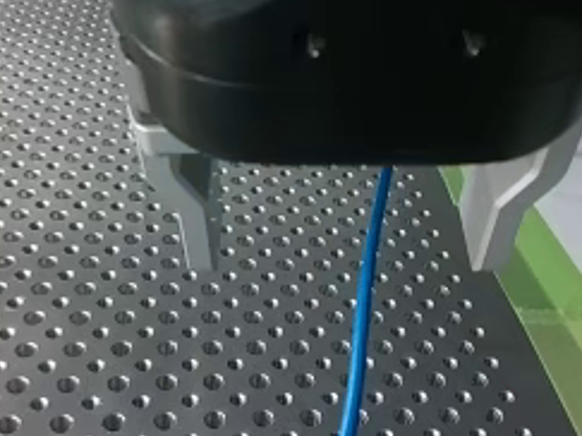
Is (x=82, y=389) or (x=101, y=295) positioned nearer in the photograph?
(x=82, y=389)

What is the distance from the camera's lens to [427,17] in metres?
0.088

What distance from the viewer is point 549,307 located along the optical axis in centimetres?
37.7

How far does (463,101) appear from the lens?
0.097 m

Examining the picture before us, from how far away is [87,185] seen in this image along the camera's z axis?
424 millimetres

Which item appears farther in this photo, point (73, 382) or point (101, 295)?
point (101, 295)

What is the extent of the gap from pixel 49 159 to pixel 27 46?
0.168 m

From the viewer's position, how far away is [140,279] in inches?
14.17

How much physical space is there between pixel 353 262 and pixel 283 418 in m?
0.114

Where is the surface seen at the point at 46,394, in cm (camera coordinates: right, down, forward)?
(-10.0, 7.2, 29.8)

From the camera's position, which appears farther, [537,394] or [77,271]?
[77,271]

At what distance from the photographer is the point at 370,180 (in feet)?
1.508

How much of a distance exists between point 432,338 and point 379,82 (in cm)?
27.1

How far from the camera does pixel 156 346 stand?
326 millimetres

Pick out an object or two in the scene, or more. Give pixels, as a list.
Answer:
- cable (365,327)

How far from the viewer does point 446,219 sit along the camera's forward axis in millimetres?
434

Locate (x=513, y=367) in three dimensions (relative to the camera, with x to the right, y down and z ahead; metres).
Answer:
(0.104, 0.070, 0.338)

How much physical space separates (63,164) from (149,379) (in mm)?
181
